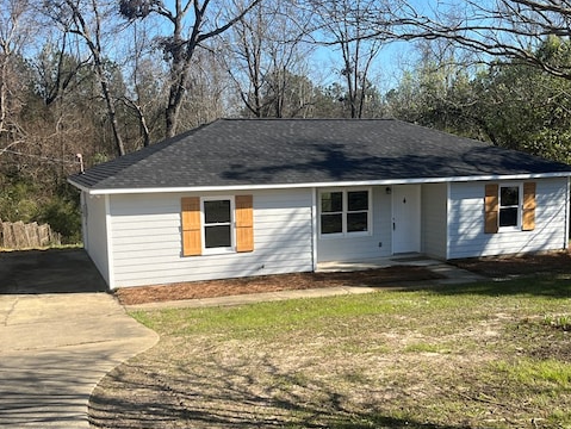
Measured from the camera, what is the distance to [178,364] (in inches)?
308

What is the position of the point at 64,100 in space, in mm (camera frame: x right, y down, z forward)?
(-12461, -6419, 36199)

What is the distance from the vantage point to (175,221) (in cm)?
1402

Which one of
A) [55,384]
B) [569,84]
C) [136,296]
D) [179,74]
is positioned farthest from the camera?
[179,74]

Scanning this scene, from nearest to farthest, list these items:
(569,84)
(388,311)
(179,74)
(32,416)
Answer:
(32,416) → (388,311) → (569,84) → (179,74)

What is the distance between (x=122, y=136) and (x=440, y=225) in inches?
1040

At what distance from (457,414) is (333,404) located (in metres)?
1.17

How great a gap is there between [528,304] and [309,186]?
564cm

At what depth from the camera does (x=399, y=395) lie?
6.29m

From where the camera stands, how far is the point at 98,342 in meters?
9.34

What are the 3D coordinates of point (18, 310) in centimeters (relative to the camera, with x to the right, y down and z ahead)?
(-502, 181, 1188)

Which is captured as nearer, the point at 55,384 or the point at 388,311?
the point at 55,384

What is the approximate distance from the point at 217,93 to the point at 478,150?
912 inches

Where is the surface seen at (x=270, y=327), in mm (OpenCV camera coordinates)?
(-242, 1761, 9855)

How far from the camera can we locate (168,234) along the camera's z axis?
45.9 ft

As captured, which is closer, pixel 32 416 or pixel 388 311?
pixel 32 416

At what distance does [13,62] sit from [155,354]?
940 inches

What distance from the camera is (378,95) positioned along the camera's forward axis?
44139mm

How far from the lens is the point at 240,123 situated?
18.8m

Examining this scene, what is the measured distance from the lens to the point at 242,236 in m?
14.6

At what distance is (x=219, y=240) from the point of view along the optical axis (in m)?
14.7

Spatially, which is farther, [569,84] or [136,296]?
[569,84]

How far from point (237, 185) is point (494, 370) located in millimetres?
8180
